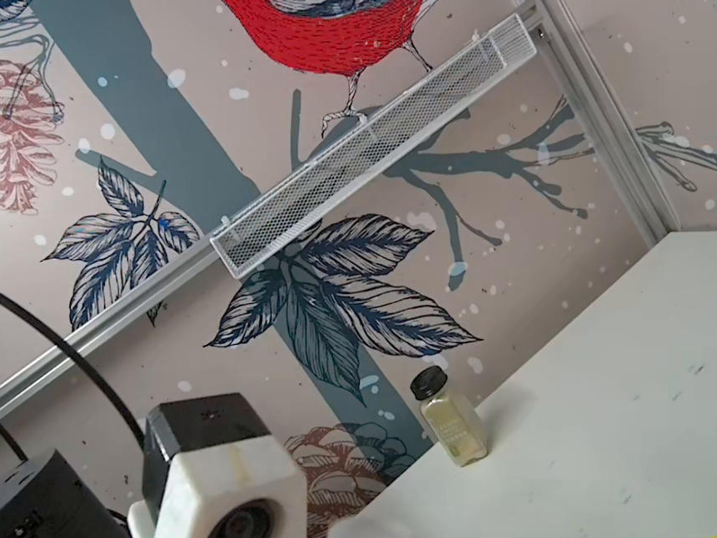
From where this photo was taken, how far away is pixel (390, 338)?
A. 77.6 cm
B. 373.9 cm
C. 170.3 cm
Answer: A
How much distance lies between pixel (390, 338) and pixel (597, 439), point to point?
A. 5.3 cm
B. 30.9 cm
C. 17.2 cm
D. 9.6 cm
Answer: B
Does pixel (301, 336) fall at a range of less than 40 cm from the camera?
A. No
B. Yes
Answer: A
